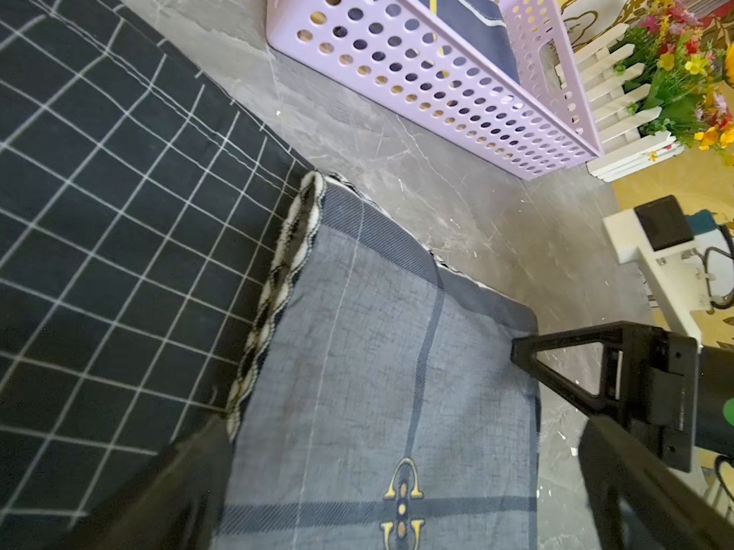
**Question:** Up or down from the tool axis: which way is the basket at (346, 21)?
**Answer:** up

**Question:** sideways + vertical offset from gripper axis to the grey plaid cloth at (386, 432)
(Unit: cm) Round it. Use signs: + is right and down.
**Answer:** -1, 8

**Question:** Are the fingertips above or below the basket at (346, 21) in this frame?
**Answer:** below

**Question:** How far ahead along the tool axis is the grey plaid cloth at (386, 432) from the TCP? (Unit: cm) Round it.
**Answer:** 6

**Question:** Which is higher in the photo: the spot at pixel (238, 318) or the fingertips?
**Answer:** the spot at pixel (238, 318)

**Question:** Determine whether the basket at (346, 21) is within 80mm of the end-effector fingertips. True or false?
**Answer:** false

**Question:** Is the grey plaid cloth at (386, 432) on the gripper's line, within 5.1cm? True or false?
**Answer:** false

